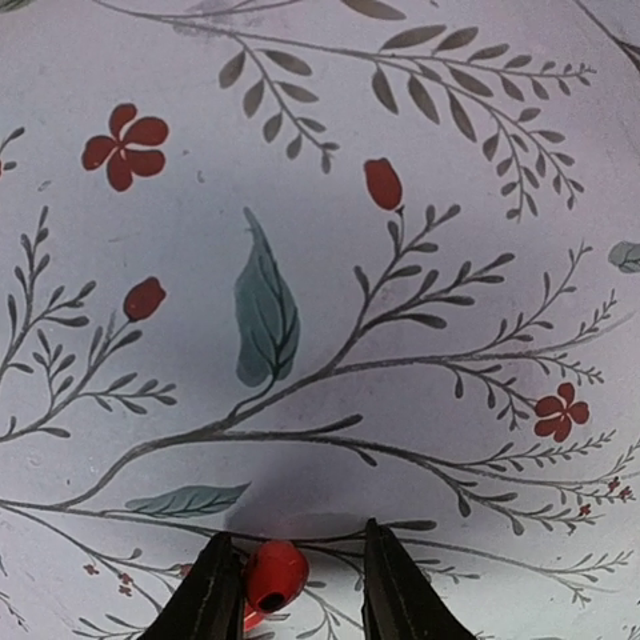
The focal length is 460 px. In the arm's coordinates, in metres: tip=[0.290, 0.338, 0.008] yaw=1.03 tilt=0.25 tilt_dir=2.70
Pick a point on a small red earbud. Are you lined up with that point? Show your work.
Small red earbud: pixel (276, 567)
Going straight down, the gripper lands at: (301, 549)
Offset right in the picture ~ -0.005 m
Offset up in the picture ~ -0.001 m
Picture right, in the arm's axes = (cos(yaw), sin(yaw)) = (cos(1.03), sin(1.03)) = (0.515, 0.857)
Picture up, in the arm's axes = (-sin(yaw), cos(yaw)) = (-0.857, 0.515)
Move = offset right * picture right + offset up * picture up = -0.005 * (0.515, 0.857) + (-0.001) * (-0.857, 0.515) = (-0.002, -0.005) m
New position = tip + move = (0.290, 0.338) + (-0.002, -0.005) = (0.288, 0.333) m
Distance to move = sqrt((-0.002)**2 + (-0.005)**2) = 0.005 m
Lined up (within 0.02 m)? 0.005 < 0.02, so yes
